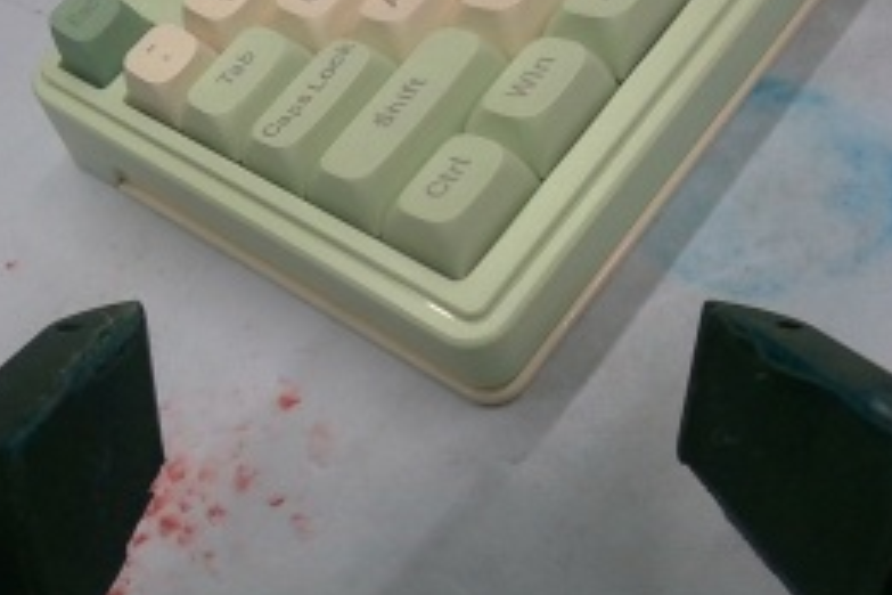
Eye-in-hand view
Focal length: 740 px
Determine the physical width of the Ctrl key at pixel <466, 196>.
2.2 centimetres

